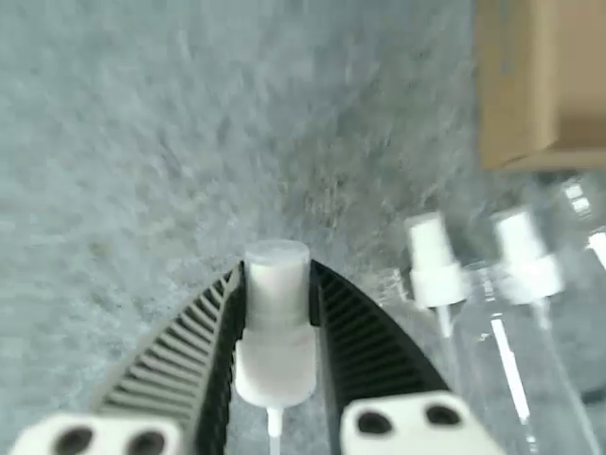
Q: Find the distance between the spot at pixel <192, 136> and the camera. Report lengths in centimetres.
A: The camera is 21.5 cm from the spot at pixel <192, 136>.
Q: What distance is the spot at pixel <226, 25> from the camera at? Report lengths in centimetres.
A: I'd say 22.0 cm.
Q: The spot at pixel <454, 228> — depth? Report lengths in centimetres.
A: It's 21.0 cm away.
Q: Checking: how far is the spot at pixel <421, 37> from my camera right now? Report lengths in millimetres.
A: Close to 214 mm.
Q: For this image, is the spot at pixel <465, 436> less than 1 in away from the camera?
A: no
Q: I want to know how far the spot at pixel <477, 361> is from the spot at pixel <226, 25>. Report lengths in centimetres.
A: About 20.7 cm, straight-line.
